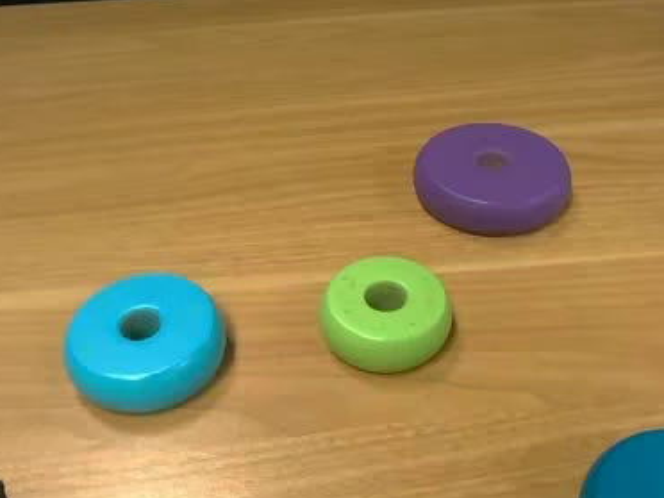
Operator: Roughly how far is point [24, 448] from point [157, 25] in the actual scene? Use cm. Just the number.
Robot: 37.2
Operator: As seen in the photo, which lies farther from the camera: point [157, 25] or point [16, 118]?
Robot: point [157, 25]
Operator: I want to know how far point [273, 52] is from point [16, 118]. Use cm. Just the number.
Robot: 17.4
Operator: Out of point [24, 448] and point [273, 52], which is closer in?
Robot: point [24, 448]
